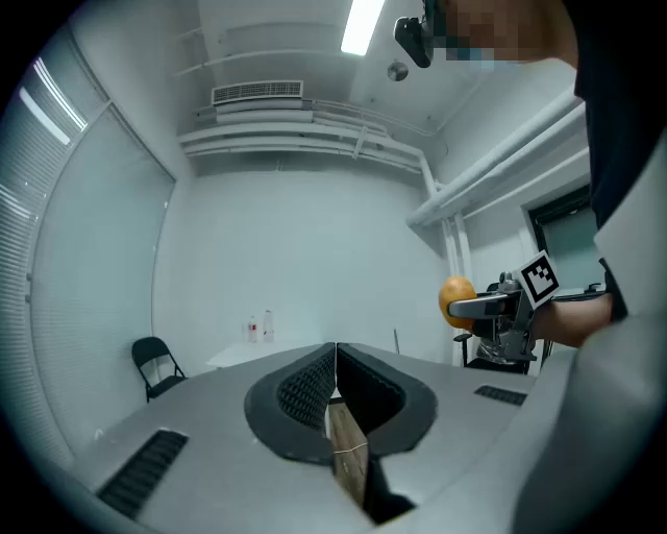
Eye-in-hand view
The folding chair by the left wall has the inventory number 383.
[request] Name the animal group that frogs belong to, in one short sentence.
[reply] Frogs are amphibians.
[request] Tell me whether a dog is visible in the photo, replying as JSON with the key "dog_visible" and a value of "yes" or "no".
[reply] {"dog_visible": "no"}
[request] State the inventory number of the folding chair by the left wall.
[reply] Inventory number 383
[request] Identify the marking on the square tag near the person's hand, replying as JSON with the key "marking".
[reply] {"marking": "black-and-white blocky square code"}
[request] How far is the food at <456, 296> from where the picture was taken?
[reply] The food at <456, 296> lies at roughly 0.2 m from the camera.
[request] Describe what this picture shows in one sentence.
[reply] A fisheye view over a grey table in a white room shows a person at the right with a gripper holding an orange-yellow fruit, with black gripper jaws in the foreground.
